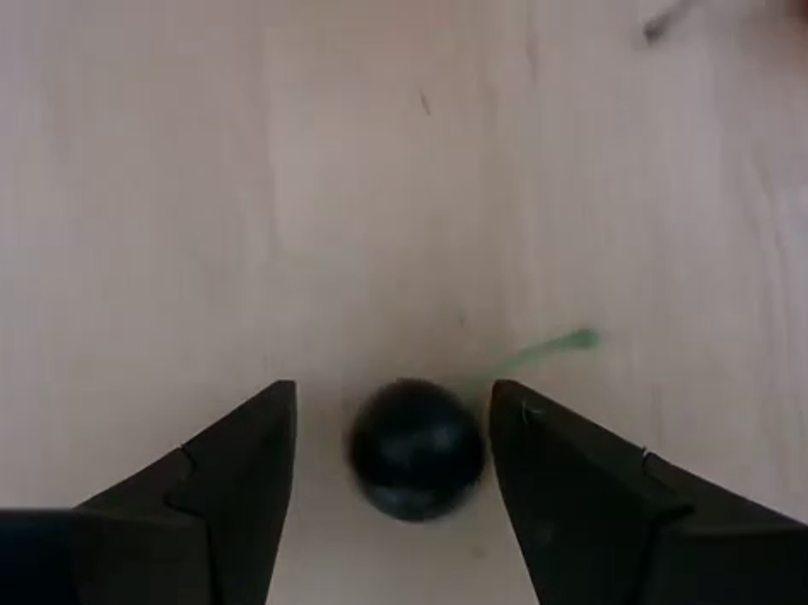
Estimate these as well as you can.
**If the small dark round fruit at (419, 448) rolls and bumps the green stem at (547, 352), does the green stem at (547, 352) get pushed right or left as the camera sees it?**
right

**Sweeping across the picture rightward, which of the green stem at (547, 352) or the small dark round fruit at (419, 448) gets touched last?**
the green stem

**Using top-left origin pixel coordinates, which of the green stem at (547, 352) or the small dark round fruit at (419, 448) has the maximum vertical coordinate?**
the small dark round fruit

